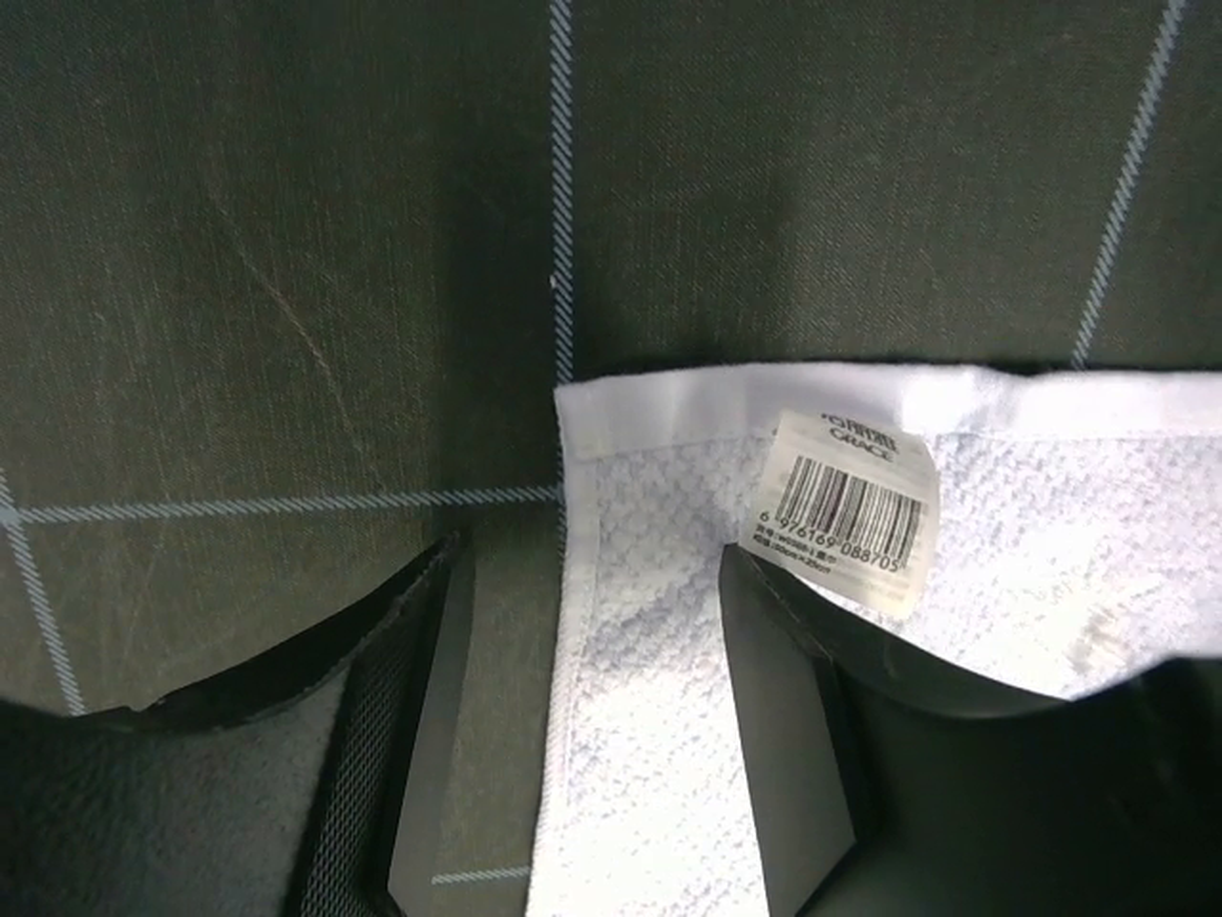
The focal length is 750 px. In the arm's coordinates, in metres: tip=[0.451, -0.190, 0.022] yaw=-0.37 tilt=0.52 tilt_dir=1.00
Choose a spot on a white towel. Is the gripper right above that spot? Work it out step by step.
White towel: at (1075, 574)
Going straight down, the gripper lands at: (592, 540)
Offset right in the image ≈ 0.113 m
Offset up in the image ≈ -0.014 m
Image right, in the arm's axes = (cos(yaw), sin(yaw)) = (cos(-0.37), sin(-0.37)) = (0.932, -0.362)
Image up, in the arm's axes = (-sin(yaw), cos(yaw)) = (0.362, 0.932)
Move = offset right × image right + offset up × image up = 0.113 × (0.932, -0.362) + (-0.014) × (0.362, 0.932) = (0.100, -0.054) m
Target = tip + move = (0.451, -0.190) + (0.100, -0.054) = (0.551, -0.244) m
Length of the move = √(0.100² + (-0.054)²) = 0.114 m
Lined up (within 0.02 m)? 0.114 ≥ 0.02, so no
